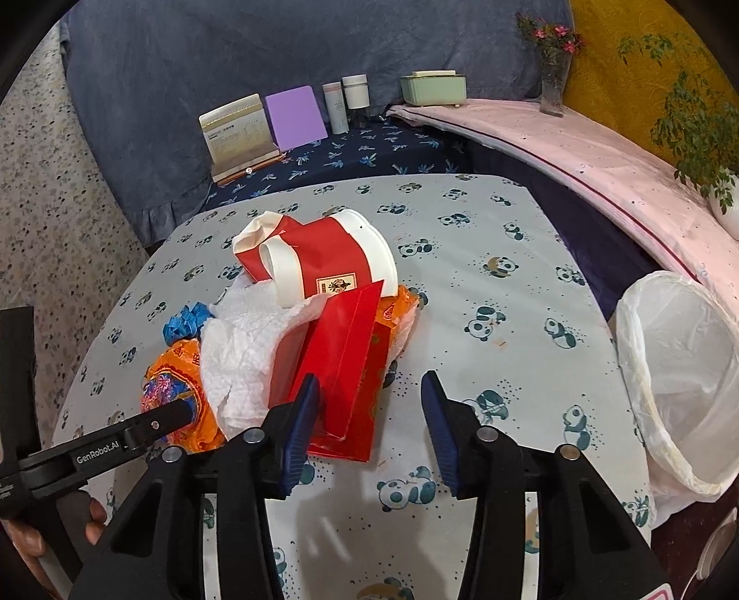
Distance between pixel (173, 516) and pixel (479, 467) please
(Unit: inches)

3.1 inches

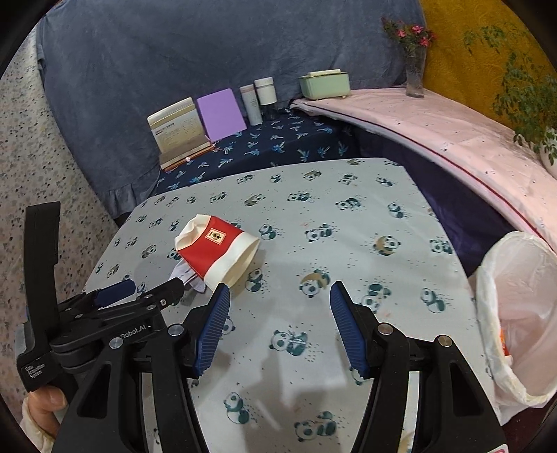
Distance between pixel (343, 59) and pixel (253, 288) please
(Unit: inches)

41.8 inches

